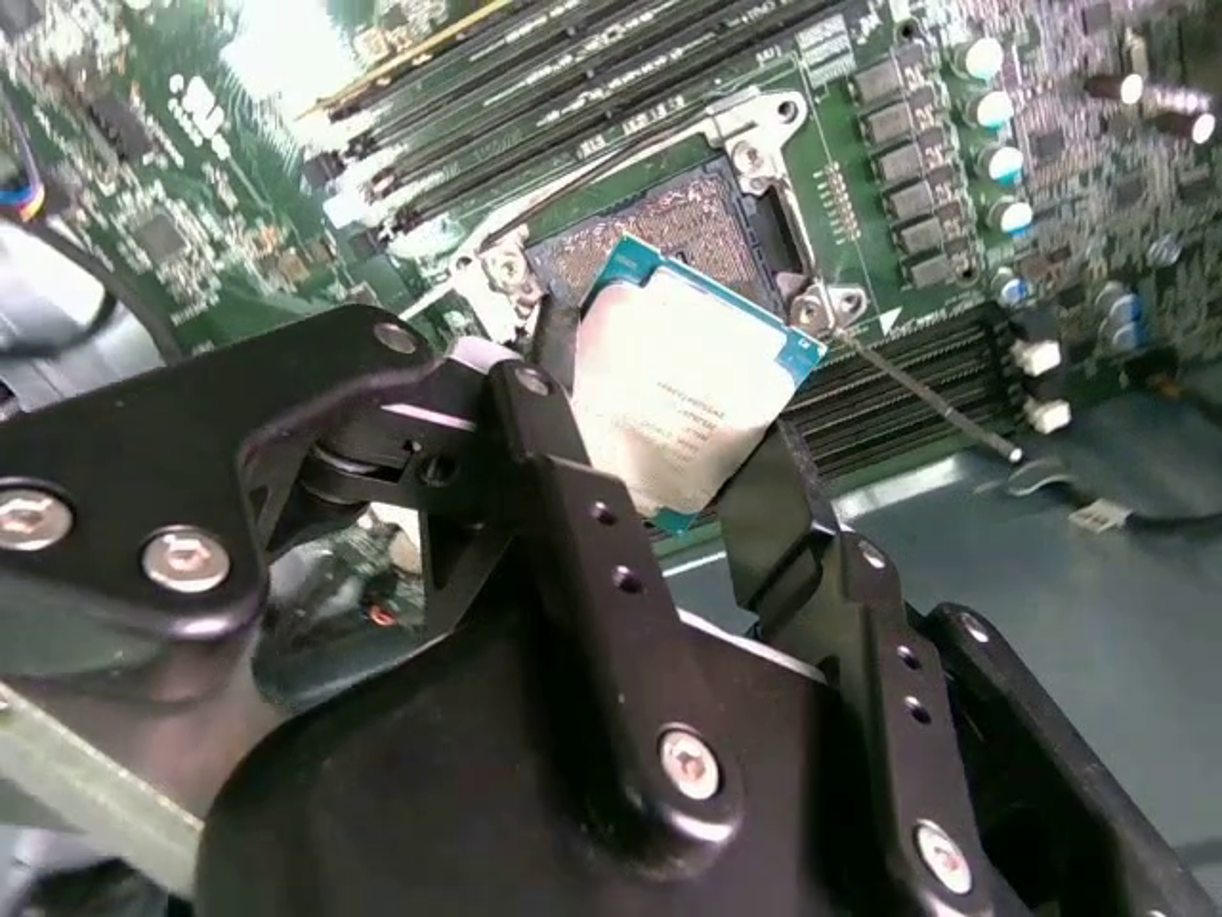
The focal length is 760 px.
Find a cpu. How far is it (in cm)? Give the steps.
Location: (686, 392)
Edge pixels: (577, 331), (754, 444)
Apparent span = √((754 - 577)² + (444 - 331)²) = 210 px
Actual span ≈ 4.4 cm
Depth = focal length · actual span / apparent span = 760 · 4.4 / 210 = 15.9 cm
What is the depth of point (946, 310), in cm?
21.7
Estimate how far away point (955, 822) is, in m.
0.074
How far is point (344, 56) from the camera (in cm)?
18.6
